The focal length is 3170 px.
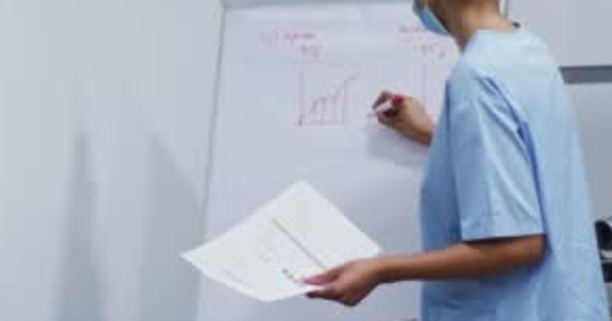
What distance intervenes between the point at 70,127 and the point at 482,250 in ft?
6.78

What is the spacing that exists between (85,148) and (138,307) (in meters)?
0.47

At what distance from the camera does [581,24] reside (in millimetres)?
7236

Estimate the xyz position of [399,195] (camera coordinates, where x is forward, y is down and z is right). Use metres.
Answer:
(6.06, 0.07, 0.18)

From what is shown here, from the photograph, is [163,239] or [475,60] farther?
[163,239]

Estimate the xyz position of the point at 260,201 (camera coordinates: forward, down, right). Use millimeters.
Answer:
(6345, 82, -91)

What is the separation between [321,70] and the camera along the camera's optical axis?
633cm

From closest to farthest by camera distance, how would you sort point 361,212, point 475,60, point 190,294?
point 475,60 → point 361,212 → point 190,294

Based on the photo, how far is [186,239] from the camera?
730cm

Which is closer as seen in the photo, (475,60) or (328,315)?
(475,60)

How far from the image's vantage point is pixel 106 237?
689 cm

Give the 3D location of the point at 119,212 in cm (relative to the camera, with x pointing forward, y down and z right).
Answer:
(694, 11, -41)

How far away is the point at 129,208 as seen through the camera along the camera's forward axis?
7008 mm

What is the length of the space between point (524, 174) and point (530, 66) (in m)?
0.18

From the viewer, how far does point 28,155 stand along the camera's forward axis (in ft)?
21.3

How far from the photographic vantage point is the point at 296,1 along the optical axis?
21.3 ft

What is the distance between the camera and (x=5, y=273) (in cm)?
638

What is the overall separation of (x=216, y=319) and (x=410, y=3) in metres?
0.74

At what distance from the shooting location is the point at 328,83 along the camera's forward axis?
20.7 ft

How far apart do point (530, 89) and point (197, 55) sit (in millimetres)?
2556

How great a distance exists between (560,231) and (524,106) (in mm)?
203

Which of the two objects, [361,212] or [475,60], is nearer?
[475,60]

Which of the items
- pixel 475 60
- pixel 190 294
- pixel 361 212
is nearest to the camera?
pixel 475 60
